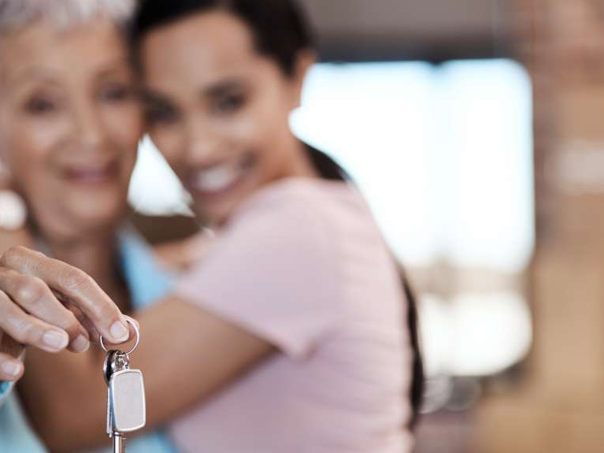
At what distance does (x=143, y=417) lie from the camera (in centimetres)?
42

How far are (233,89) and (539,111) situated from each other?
3.60 meters

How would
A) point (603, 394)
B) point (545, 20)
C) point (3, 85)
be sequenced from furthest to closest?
1. point (545, 20)
2. point (603, 394)
3. point (3, 85)

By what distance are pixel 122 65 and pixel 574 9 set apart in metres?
3.56

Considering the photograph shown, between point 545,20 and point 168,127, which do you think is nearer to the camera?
point 168,127

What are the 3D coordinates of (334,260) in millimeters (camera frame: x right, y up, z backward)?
(30, -32, -935)

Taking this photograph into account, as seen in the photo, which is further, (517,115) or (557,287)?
(517,115)

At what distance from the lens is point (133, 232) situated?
1.11 meters

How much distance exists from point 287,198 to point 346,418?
22 cm

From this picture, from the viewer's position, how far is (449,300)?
4721 millimetres

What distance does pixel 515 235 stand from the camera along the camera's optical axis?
4609 mm

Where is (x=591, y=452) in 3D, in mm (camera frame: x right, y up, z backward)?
(804, -629, -2823)

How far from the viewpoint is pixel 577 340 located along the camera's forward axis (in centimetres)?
302

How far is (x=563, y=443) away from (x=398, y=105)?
2.21 m

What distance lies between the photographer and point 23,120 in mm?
899

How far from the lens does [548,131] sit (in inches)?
173

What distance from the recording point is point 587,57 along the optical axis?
4.14 meters

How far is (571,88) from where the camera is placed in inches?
137

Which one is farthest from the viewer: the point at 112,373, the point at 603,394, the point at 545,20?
the point at 545,20

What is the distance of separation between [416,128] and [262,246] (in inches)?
154

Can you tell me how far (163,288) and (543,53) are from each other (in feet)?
11.5

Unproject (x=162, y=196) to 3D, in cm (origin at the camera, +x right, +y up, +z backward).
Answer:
(-21, 5, -151)

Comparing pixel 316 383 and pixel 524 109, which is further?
pixel 524 109
